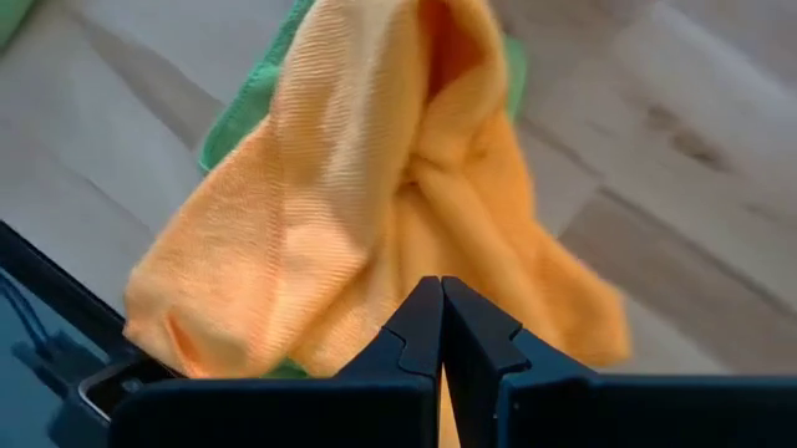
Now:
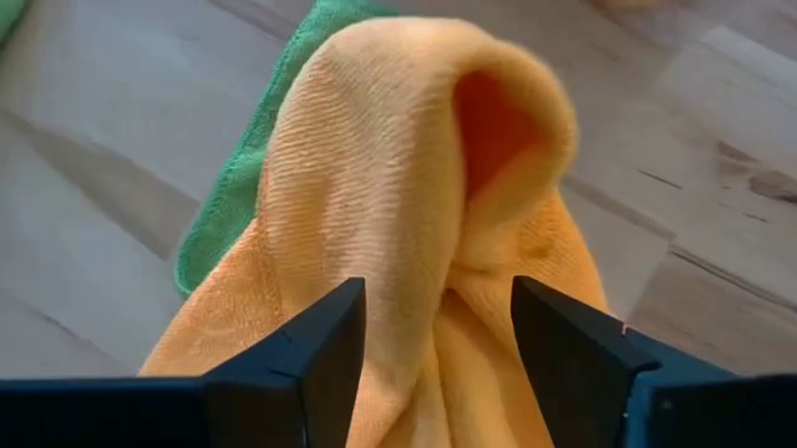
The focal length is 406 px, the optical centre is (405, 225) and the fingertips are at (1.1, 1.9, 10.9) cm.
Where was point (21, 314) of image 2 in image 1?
[70, 178]
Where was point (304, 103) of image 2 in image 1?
[318, 23]
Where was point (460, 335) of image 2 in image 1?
[414, 215]
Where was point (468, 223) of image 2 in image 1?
[427, 120]
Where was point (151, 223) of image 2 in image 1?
[182, 115]
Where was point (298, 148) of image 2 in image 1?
[309, 59]
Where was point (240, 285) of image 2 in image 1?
[252, 164]
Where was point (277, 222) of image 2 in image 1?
[286, 115]
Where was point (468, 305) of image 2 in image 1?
[423, 192]
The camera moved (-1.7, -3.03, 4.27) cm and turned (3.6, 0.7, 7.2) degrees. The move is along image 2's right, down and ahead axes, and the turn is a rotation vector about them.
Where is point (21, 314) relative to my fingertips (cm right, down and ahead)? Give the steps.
Same point in image 1: (70, 178)
Lens distortion: small
Corrected for the turn = (70, 178) rotated by (-3.6, -0.7, -7.2) degrees = (61, 246)
Shift in y = 246 - 314 = -68 px
Pixels from centre = 246 - 225 = 21 px
Depth = (focal length · move down - pixels from centre · move ahead) / shift = (406 · (-3.03) - 21 · 4.27) / (-68) = (-1230.18 - 89.67) / (-68) = -1319.85 / (-68) = 19.4 cm
Right of the camera ≈ -18.6 cm
Down from the camera ≈ 4.3 cm
From the fingertips = (right, down, depth) - fingertips = (-18.6, 4.3, 19.4) - (1.1, 1.9, 10.9) = (-19.7, 2.4, 8.5) cm
Between the fingers? no
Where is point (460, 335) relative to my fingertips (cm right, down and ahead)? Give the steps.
Same point in image 1: (414, 215)
Lens distortion: small
Corrected for the turn = (414, 215) rotated by (-3.6, -0.7, -7.2) degrees = (409, 240)
Shift in y = 240 - 335 = -95 px
Pixels from centre = 240 - 225 = 15 px
Depth = (focal length · move down - pixels from centre · move ahead) / shift = (406 · (-3.03) - 15 · 4.27) / (-95) = (-1230.18 - 64.05) / (-95) = -1294.23 / (-95) = 13.6 cm
Right of the camera = (x - centre x) · depth / focal length = (460 - 405) · 13.6 / 406 = 1.8 cm
Down from the camera = (y - centre y) · depth / focal length = (335 - 225) · 13.6 / 406 = 3.7 cm
From the fingertips = (right, down, depth) - fingertips = (1.8, 3.7, 13.6) - (1.1, 1.9, 10.9) = (0.7, 1.8, 2.7) cm
Between the fingers? no
